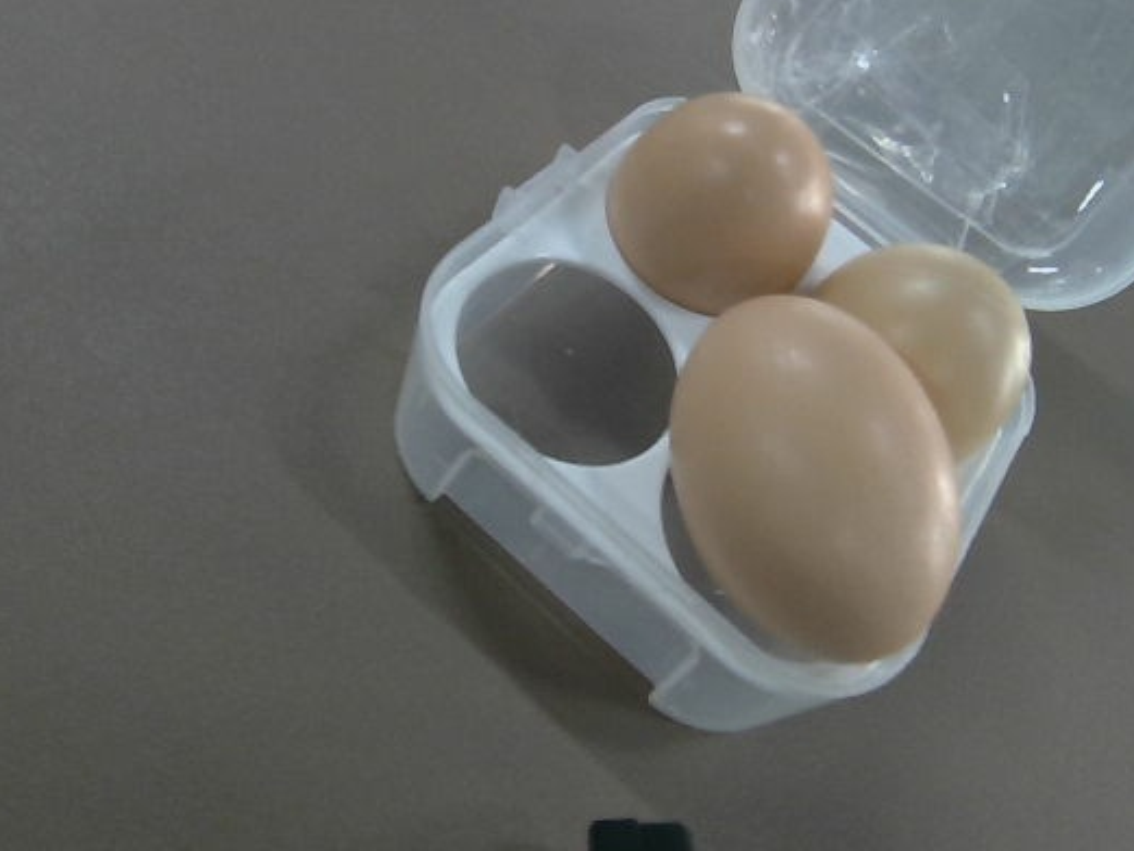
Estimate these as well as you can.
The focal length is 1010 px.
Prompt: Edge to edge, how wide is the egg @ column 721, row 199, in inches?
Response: 1.6in.

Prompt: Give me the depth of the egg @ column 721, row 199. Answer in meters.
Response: 0.179m.

